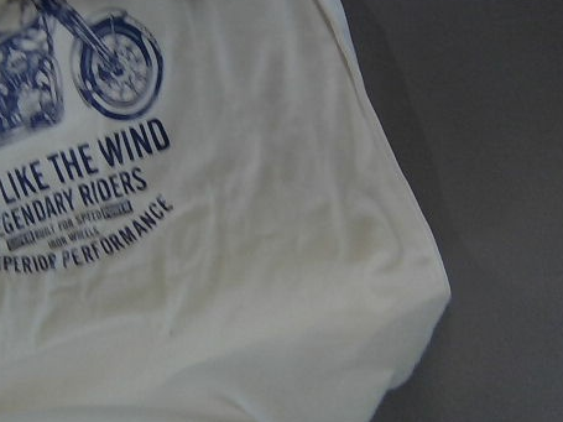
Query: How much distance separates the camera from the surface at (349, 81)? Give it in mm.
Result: I'd say 259 millimetres.
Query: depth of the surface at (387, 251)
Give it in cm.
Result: It's roughly 27.1 centimetres from the lens.
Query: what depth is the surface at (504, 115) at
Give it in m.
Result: Its depth is about 0.249 metres.
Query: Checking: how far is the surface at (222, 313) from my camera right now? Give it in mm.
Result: Depth: 299 millimetres.
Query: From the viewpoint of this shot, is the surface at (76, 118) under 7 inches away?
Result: no
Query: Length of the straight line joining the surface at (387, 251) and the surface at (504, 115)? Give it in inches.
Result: Approximately 3.1 inches.
